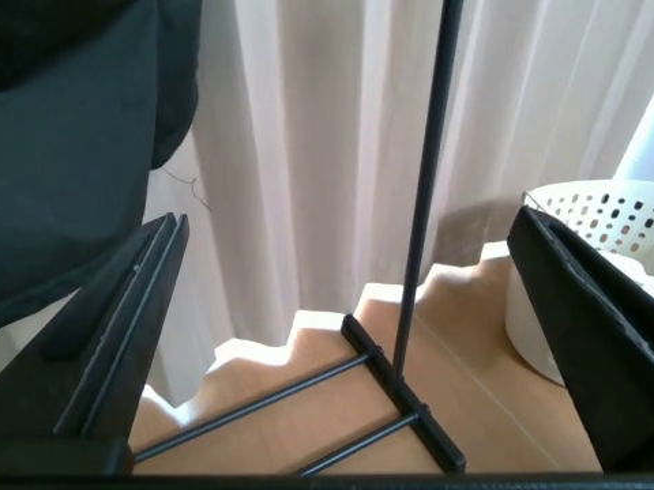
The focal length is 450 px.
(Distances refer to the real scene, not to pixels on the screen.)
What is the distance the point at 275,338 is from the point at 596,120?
3.343 feet

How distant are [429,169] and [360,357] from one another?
21.11 inches

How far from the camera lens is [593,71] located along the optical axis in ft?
3.598

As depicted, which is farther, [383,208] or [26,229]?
[383,208]

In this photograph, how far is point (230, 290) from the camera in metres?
0.936

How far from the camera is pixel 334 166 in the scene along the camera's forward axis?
87.7cm

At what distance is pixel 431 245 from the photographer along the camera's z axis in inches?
46.23

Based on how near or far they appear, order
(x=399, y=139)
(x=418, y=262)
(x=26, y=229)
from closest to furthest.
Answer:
(x=26, y=229)
(x=418, y=262)
(x=399, y=139)

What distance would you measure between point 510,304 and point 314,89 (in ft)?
2.198

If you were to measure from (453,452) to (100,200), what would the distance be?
75.0 cm

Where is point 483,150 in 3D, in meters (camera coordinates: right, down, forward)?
(0.365, -0.224, 1.066)

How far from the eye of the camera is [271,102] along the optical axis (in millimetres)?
767

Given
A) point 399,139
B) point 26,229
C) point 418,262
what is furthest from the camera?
point 399,139

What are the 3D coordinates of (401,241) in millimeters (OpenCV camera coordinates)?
(180, -9, 1117)

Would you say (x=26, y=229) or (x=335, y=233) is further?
(x=335, y=233)

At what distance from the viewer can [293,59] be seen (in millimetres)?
753

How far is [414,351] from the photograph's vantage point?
41.84 inches

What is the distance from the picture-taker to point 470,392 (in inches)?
38.23

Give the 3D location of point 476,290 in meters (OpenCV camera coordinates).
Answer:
(0.408, 0.126, 1.247)

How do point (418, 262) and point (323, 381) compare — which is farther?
point (323, 381)

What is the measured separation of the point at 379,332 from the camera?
3.647 feet

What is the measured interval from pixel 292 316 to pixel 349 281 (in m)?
0.159

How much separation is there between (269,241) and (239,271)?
0.319 feet
